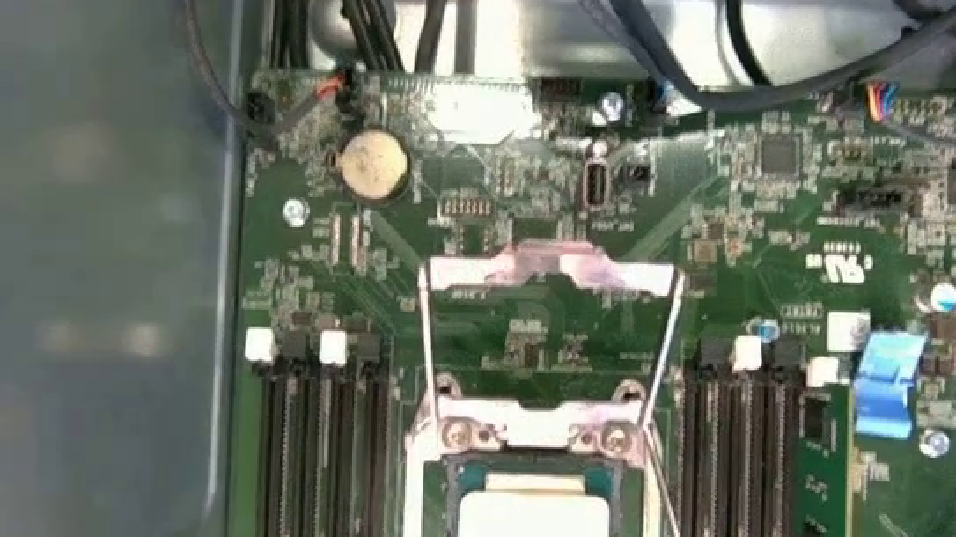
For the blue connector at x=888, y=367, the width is 17 mm.
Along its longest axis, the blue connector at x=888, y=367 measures 31 mm.
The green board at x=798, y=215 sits 212 mm from the camera.
